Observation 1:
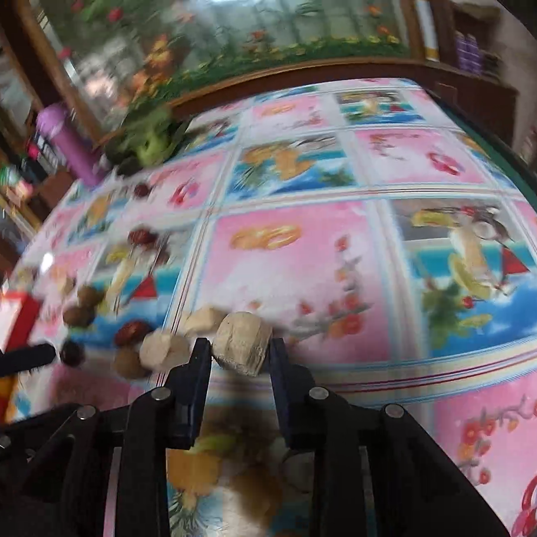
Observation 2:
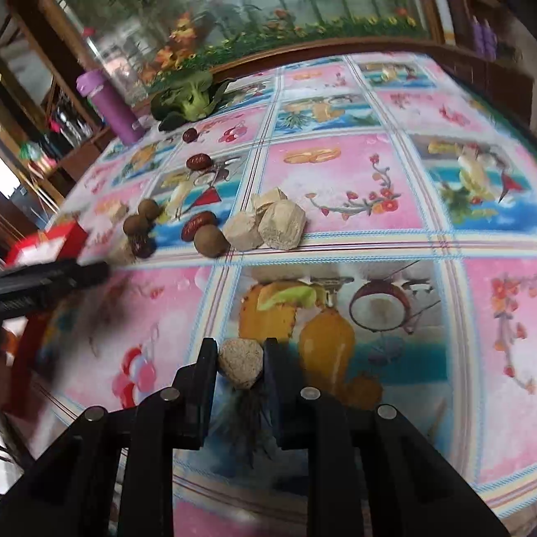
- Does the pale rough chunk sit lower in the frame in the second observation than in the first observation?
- no
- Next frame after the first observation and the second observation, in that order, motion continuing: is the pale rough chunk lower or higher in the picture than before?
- higher
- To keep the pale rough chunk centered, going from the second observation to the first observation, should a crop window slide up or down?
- down
